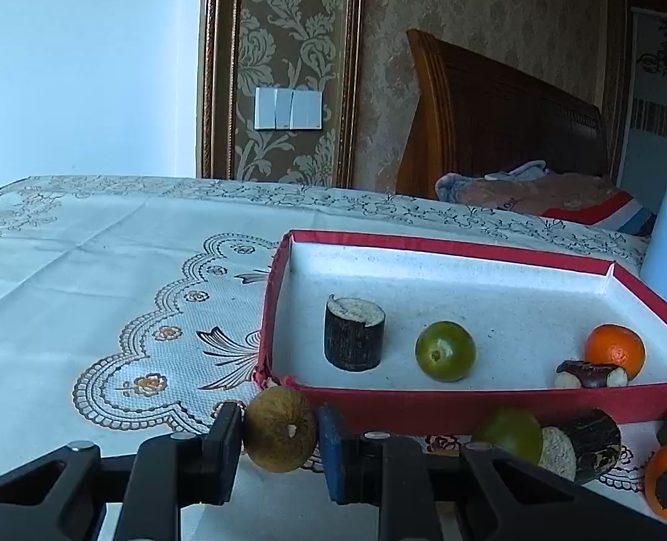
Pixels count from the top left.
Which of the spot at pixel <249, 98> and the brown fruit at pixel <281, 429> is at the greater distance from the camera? spot at pixel <249, 98>
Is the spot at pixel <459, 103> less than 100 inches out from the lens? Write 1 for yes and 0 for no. 1
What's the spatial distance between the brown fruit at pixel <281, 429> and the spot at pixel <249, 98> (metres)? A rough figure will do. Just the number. 0.89
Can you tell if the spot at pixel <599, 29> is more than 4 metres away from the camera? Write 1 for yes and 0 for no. 0
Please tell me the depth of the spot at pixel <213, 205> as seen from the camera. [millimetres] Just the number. 532
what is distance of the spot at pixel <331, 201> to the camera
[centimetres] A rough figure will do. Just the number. 61
